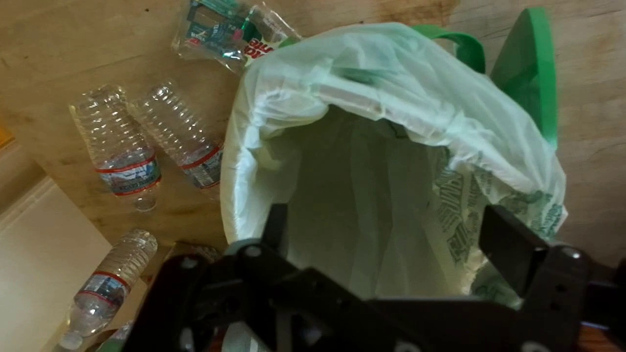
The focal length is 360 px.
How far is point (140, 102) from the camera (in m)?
0.445
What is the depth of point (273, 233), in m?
0.129
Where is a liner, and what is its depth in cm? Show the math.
Pixel: (420, 100)
Opposite edges: (234, 101), (557, 231)
Size in pixels = sqrt((557 - 234)^2 + (231 - 101)^2) = 348 px
Real size ≈ 19.1 cm
Distance = focal length * real size / size in pixels = 360 * 19.1 / 348 = 19.8 cm
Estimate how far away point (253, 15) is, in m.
0.368
